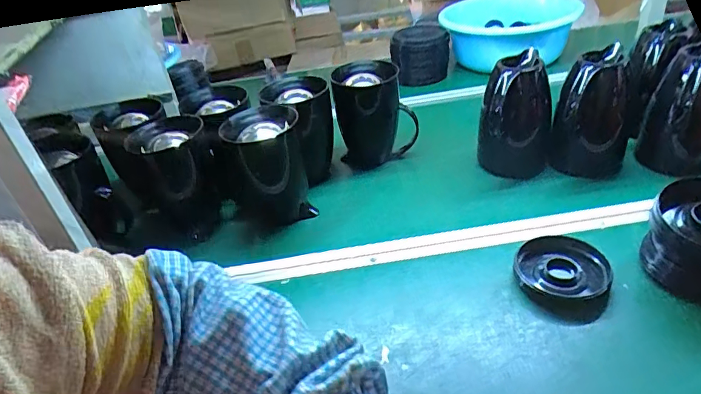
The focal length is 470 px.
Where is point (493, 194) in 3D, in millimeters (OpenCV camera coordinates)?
(276, -5, 902)

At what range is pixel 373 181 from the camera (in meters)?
0.93

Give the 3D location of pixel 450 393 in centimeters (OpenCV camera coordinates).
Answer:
(11.6, 22.6, 53.9)

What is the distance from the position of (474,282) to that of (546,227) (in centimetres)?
17.1

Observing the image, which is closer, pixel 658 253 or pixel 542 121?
pixel 658 253

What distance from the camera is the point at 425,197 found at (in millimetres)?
924

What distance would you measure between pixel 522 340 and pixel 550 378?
5.4cm

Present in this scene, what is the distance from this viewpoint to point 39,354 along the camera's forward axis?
0.731ft

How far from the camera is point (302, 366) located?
0.27 m

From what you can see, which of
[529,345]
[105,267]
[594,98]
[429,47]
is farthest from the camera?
[429,47]

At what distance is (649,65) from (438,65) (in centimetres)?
58.1

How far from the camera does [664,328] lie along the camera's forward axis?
579 mm

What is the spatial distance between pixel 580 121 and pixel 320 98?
0.47 meters

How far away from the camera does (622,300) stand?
62.0 centimetres

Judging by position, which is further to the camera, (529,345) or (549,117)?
(549,117)

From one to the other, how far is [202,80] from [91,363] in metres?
0.90

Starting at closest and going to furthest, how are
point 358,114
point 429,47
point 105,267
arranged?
1. point 105,267
2. point 358,114
3. point 429,47

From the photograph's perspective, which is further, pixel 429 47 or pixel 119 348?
pixel 429 47

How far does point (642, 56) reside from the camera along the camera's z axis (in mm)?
883

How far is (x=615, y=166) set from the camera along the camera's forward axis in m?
0.86

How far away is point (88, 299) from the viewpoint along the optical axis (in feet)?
0.83

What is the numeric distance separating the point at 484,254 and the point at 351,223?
26.2 centimetres

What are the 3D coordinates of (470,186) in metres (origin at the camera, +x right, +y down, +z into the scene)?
(0.235, -0.021, 0.915)
